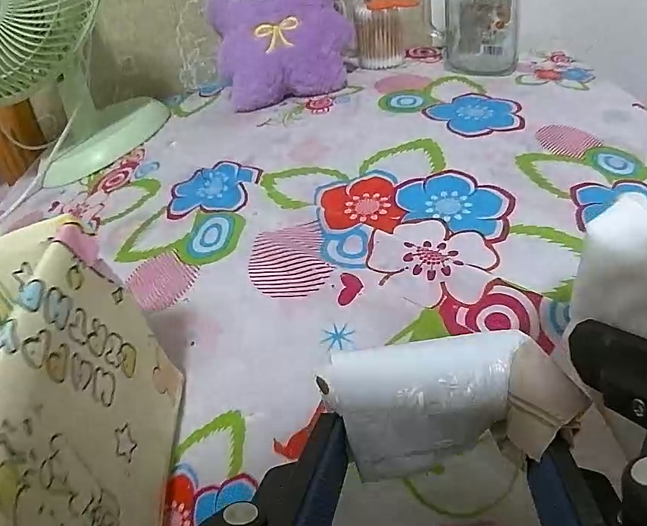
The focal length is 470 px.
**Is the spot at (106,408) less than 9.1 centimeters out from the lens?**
No.

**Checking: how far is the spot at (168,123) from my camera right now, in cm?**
Approx. 49.1 centimeters.

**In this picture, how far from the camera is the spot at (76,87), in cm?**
Approx. 43.7 centimeters.

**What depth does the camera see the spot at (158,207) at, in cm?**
Approx. 34.2 centimeters.

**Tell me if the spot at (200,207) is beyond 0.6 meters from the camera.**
No.

